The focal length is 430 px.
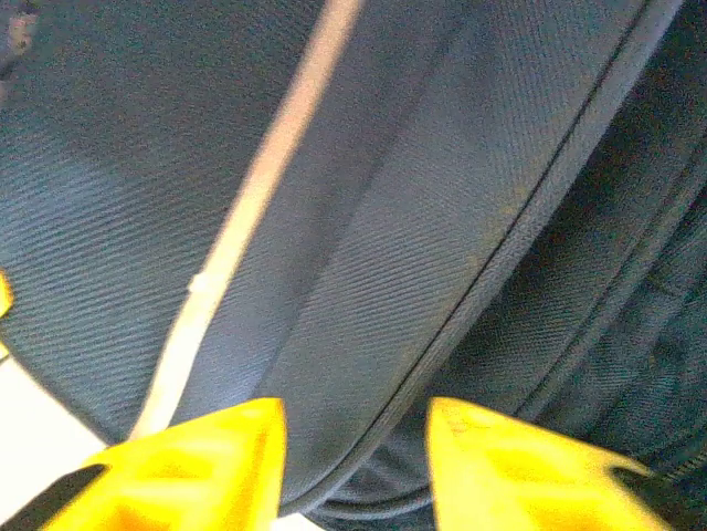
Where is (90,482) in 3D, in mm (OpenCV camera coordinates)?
(-36, 31, 60)

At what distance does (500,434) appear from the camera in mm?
73

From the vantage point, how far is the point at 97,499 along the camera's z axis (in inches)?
2.21

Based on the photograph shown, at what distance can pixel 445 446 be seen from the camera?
79 millimetres

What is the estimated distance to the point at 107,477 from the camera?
0.200 ft

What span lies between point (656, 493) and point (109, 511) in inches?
2.85

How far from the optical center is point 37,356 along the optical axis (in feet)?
0.47

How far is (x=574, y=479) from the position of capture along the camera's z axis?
0.06 m

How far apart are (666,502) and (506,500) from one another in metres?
0.02

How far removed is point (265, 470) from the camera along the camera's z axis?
0.08 m

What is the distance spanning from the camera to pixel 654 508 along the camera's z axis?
0.05 m

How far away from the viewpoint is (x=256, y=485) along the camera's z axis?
0.237 feet

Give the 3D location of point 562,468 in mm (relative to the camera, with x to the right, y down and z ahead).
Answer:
(33, 31, 66)

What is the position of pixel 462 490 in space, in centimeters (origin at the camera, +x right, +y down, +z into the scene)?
(1.8, 3.6, 6.9)

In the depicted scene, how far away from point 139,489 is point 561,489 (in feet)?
0.19
